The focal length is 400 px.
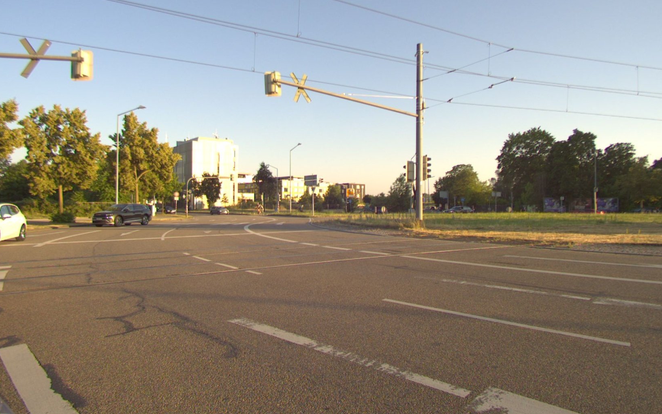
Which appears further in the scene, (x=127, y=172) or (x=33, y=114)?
(x=127, y=172)

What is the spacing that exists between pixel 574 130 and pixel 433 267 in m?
83.0

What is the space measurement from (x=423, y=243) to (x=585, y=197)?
255ft

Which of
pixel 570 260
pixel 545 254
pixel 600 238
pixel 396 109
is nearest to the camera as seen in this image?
pixel 570 260

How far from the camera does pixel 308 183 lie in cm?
4880

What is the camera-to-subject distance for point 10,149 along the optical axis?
69.6ft

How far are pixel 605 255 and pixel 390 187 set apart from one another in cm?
6917

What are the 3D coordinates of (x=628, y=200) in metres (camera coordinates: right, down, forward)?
(54.90, -1.13, 78.16)

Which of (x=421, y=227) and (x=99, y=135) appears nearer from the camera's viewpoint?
(x=421, y=227)

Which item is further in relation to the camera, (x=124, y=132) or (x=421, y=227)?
(x=124, y=132)

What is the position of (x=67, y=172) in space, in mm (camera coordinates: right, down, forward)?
(-19592, -2521, 28881)

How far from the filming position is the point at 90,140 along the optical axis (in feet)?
97.6

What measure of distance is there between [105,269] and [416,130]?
583 inches

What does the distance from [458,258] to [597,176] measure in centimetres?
8316

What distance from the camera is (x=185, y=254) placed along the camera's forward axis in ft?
38.4

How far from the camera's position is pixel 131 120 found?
128 ft

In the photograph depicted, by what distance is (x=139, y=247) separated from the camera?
13986 millimetres

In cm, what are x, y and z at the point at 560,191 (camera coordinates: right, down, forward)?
(4380, -288, 8001)

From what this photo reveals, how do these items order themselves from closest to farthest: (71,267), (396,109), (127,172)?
(71,267), (396,109), (127,172)

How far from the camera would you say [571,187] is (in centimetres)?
7592

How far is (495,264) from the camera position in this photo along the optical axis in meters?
9.42

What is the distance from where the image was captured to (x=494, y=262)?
9.80 m

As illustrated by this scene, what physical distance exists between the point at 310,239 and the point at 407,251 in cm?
524
